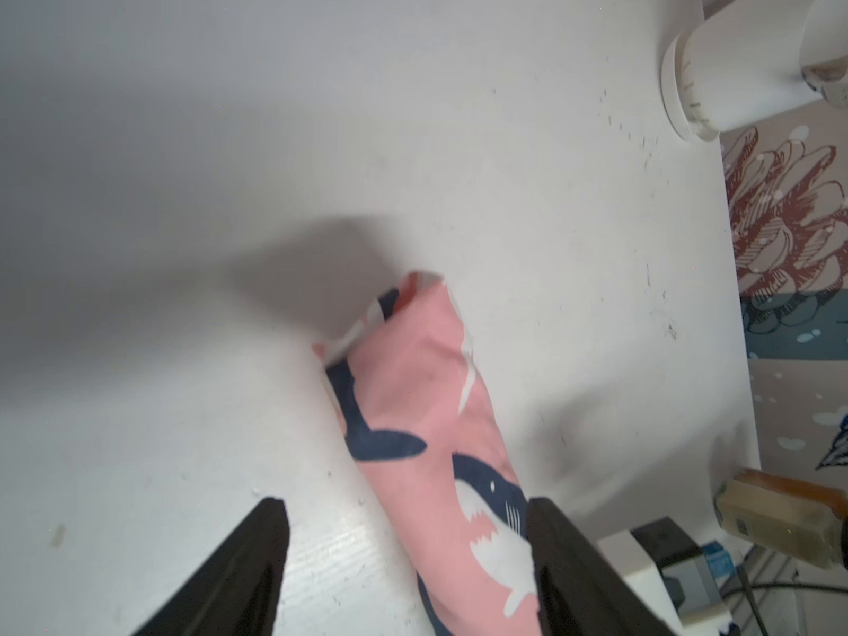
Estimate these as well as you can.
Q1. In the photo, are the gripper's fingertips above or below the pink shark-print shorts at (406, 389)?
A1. below

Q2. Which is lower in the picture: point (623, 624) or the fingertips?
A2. point (623, 624)

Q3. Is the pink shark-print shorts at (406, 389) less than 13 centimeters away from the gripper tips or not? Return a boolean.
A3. true

